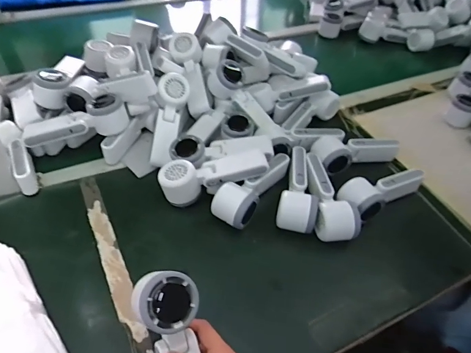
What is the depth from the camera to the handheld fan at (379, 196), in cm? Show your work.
Opposite edges: (336, 197), (422, 172)
True size across the view ≈ 14.6 cm
Apparent size = √((422 - 336)² + (197 - 172)²) = 90 px
Focal length ≈ 370 px
Depth = focal length × true size / apparent size = 370 × 14.6 / 90 = 60.0 cm
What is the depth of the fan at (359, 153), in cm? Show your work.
Opposite edges: (310, 149), (396, 155)
True size across the view ≈ 15.6 cm
Apparent size = √((396 - 310)² + (155 - 149)²) = 86 px
Depth = focal length × true size / apparent size = 370 × 15.6 / 86 = 67.1 cm
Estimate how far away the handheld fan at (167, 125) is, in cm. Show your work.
Opposite edges: (172, 72), (162, 166)
True size across the view ≈ 16.5 cm
Apparent size = √((172 - 162)² + (166 - 72)²) = 95 px
Depth = focal length × true size / apparent size = 370 × 16.5 / 95 = 64.3 cm
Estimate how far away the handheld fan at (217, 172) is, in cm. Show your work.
Opposite edges: (162, 191), (261, 150)
True size across the view ≈ 16.9 cm
Apparent size = √((261 - 162)² + (191 - 150)²) = 107 px
Depth = focal length × true size / apparent size = 370 × 16.9 / 107 = 58.4 cm
